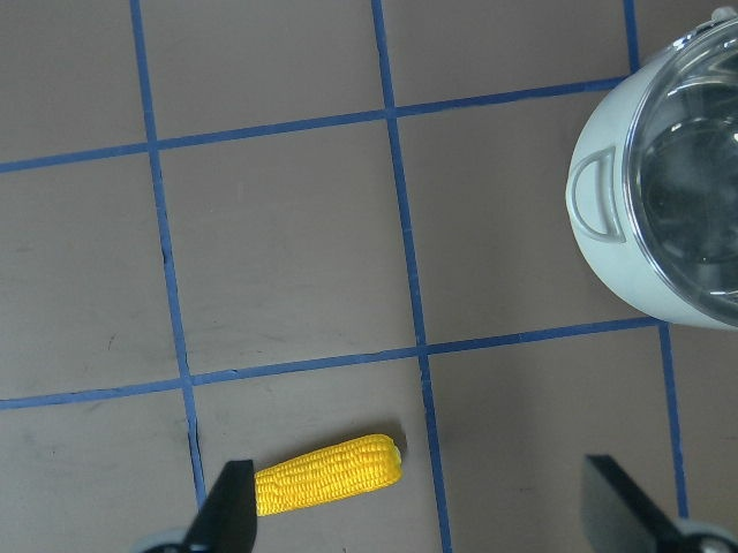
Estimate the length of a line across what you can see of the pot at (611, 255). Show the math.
Physical span ≈ 21.7 cm
Edges: (652, 59), (652, 316)
Apparent span = 316 − 59 = 257 px
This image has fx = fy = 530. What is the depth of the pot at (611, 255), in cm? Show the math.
Distance = focal length × physical span ÷ apparent span = 530 × 21.7 ÷ 257 = 44.8 cm
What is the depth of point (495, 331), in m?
0.533
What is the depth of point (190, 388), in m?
0.540
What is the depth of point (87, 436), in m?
0.543
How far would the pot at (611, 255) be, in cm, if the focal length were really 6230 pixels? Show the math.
Distance = focal length × physical span ÷ apparent span = 6230 × 21.7 ÷ 257 = 526.0 cm
